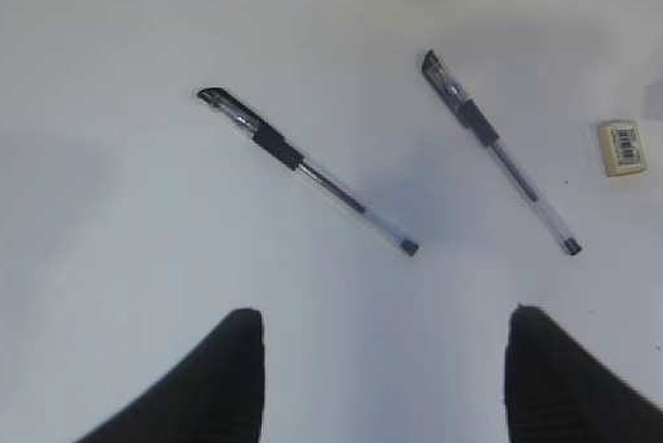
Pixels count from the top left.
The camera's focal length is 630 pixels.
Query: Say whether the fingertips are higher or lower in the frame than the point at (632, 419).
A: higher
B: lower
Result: A
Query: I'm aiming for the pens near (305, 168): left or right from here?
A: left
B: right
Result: A
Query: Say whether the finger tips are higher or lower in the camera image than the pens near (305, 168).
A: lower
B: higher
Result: A
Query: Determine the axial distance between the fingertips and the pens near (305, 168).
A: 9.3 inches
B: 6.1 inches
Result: A
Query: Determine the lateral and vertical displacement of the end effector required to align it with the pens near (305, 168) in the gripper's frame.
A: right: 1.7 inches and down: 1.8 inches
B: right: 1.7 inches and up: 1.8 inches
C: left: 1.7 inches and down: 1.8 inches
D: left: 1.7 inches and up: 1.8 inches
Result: C
